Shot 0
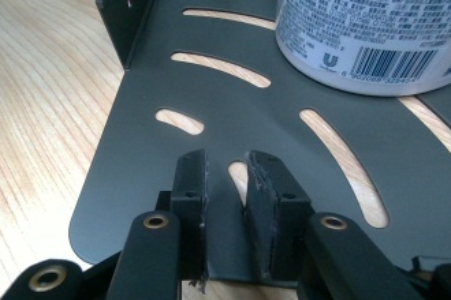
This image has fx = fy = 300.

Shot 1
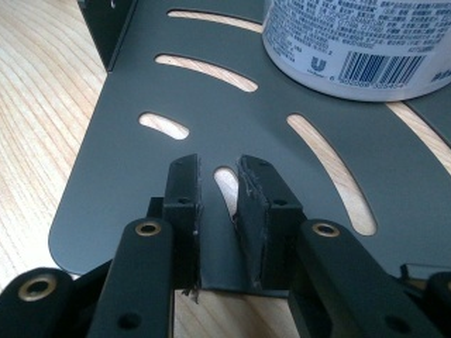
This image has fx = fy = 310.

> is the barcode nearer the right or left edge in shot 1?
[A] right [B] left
[A]
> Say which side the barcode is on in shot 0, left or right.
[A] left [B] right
[B]
